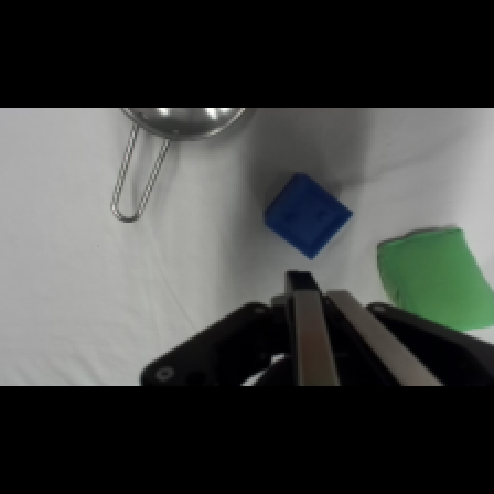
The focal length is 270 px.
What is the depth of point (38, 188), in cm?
28.3
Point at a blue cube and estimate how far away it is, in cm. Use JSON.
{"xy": [307, 217], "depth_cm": 23.2}
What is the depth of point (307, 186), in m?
0.226
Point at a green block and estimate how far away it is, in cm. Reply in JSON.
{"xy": [435, 276], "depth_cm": 26.0}
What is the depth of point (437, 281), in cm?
25.8
